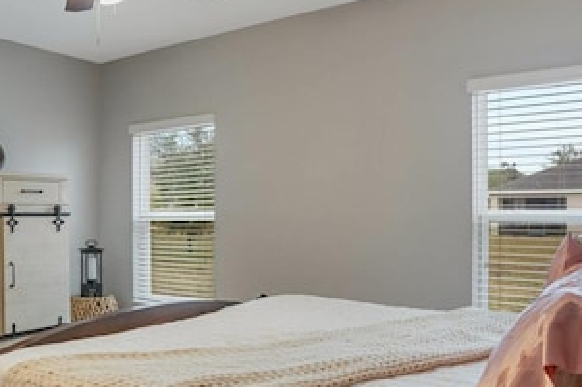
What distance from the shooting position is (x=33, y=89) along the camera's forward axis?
15.7ft

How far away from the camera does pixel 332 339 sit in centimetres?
218

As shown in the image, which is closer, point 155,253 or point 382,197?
point 382,197

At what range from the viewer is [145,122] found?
509 cm

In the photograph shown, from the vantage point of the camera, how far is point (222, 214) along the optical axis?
15.4 ft

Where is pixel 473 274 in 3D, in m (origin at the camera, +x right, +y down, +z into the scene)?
(1.02, 0.47, 3.71)

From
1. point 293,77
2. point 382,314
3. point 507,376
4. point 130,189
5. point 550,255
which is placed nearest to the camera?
point 507,376

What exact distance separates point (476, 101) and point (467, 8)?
53 cm

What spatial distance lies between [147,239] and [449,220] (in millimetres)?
2518

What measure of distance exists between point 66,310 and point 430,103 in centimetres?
289

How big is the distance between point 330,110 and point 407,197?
0.78m

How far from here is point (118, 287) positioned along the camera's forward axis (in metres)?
5.21

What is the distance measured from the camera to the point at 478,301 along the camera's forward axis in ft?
12.1

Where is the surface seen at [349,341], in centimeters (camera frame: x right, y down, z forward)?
(19, 50, 214)

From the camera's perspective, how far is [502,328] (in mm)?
2429

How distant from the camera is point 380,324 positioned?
7.98 ft

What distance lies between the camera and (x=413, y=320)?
2.52m

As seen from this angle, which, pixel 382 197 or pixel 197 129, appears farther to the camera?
pixel 197 129

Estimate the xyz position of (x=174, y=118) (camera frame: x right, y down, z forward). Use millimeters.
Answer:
(-942, -596, 4915)

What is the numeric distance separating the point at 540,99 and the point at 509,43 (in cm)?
35

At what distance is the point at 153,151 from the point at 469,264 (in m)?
2.70

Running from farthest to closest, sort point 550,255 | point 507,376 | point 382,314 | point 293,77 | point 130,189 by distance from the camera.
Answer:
point 130,189
point 293,77
point 550,255
point 382,314
point 507,376

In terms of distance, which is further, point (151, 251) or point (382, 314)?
point (151, 251)
